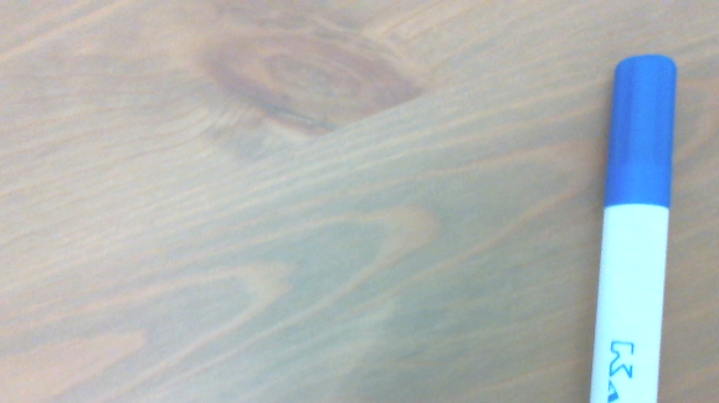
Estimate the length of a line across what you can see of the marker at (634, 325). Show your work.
True span ≈ 1.4 cm
Edges: (596, 323), (660, 328)
Span in pixels = sqrt((660 - 596)^2 + (328 - 323)^2) = 64 px
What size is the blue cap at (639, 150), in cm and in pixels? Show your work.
True span ≈ 3.5 cm
Edges: (637, 204), (645, 57)
Span in pixels = sqrt((645 - 637)^2 + (204 - 57)^2) = 147 px
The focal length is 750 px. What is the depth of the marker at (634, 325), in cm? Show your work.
Distance = focal length * true span / span in pixels = 750 * 1.4 / 64 = 16.4 cm
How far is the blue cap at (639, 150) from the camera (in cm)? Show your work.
Distance = focal length * true span / span in pixels = 750 * 3.5 / 147 = 17.9 cm
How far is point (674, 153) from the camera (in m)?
0.19
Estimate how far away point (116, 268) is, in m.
0.19
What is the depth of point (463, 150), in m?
0.19
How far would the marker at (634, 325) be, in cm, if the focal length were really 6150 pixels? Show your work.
Distance = focal length * true span / span in pixels = 6150 * 1.4 / 64 = 134.5 cm
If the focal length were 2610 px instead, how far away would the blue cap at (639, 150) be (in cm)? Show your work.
Distance = focal length * true span / span in pixels = 2610 * 3.5 / 147 = 62.1 cm
